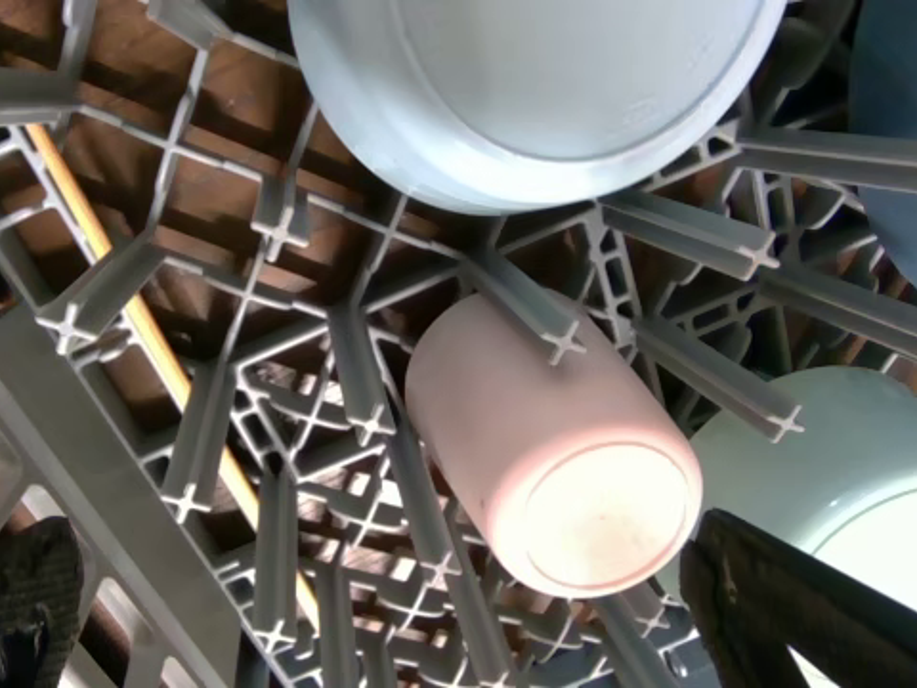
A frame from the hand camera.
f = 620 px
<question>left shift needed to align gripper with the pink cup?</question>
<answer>nope</answer>
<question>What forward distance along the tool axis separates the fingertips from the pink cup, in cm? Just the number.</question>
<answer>5.2</answer>
